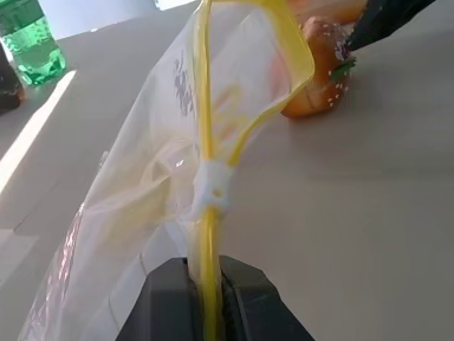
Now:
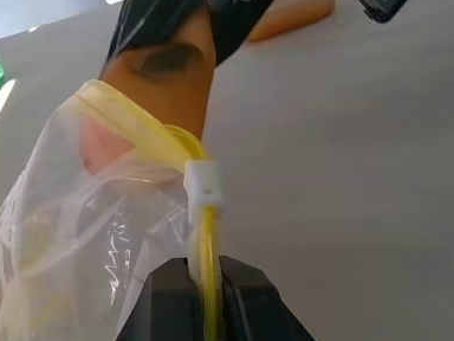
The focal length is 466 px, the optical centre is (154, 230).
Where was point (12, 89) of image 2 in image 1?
[72, 78]
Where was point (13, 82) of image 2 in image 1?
[74, 73]
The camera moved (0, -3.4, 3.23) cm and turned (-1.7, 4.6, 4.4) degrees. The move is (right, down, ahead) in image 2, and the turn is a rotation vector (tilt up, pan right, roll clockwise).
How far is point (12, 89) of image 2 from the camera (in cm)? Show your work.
Same point in image 1: (72, 78)
Lens distortion: small
Without the rotation = (72, 78) rotated by (1.7, -4.6, -4.4) degrees = (19, 68)
Parallax in y = 68 - 89 = -21 px
Pixels from centre = 68 - 230 = -162 px
Depth = (focal length * move down - pixels from centre * move ahead) / parallax = (466 * (-3.4) - (-162) * 3.23) / (-21) = (-1584.4 - (-523.26)) / (-21) = -1061.14 / (-21) = 50.5 cm
